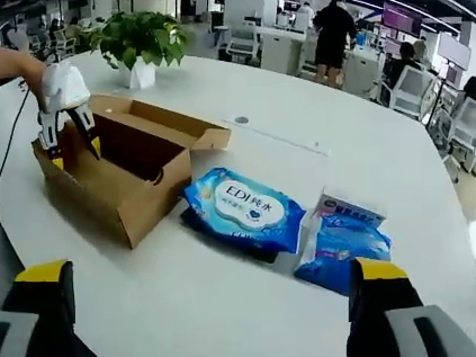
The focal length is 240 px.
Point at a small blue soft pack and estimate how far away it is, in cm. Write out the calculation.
Location: (239, 210)
Opposite edges: (186, 188), (298, 236)
Span in pixels = sqrt((298 - 186)^2 + (236 - 188)^2) = 122 px
Physical span ≈ 17.4 cm
Depth = focal length * physical span / span in pixels = 240 * 17.4 / 122 = 34.2 cm
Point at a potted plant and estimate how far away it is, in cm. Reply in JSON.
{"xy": [134, 41], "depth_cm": 68.8}
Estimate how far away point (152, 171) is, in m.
0.43
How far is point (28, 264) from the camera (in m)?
0.26
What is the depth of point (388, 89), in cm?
185.7
